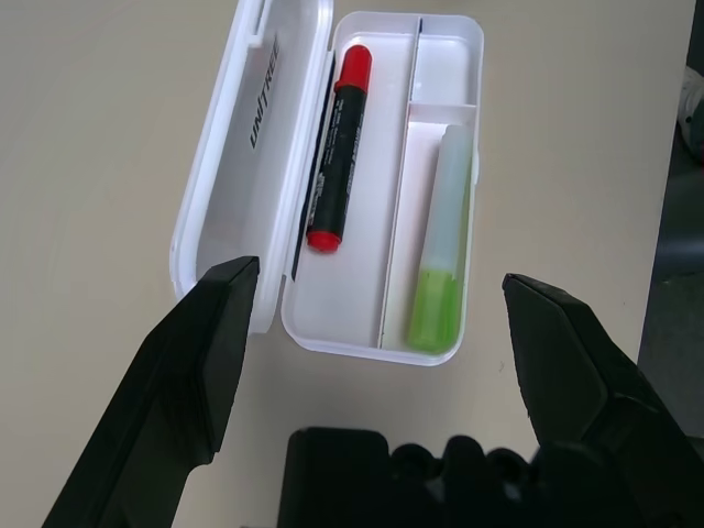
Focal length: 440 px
Is distance camera to the highlighter at pixel [441, 241] smaller than 10 centimetres?
No
How much more depth does the marker at pixel [338, 142] have than the spot at [452, 400]? [centimetres] Digits only.
3.3
How far is the spot at [322, 54] from where the picture was taken? [centimetres] Digits only.
25.4
Say the depth of the spot at [285, 213]. [centimetres] Digits only.
21.7
